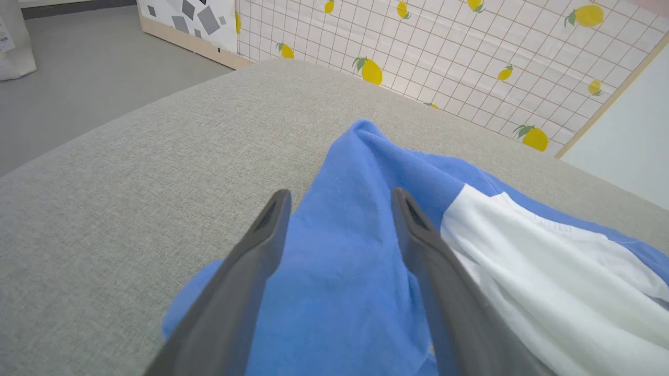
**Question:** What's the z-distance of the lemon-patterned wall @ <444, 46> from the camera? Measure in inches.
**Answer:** It's about 29.8 in away.

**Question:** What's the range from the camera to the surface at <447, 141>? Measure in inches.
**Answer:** It's roughly 12.0 in from the lens.

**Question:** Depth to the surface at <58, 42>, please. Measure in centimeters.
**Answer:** About 96.3 cm from the camera.

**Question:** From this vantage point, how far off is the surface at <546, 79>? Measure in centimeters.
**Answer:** The surface at <546, 79> sits about 71.0 cm away.

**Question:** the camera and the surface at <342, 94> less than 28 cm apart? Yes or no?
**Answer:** No.

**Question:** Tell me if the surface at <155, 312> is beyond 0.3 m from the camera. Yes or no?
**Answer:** No.

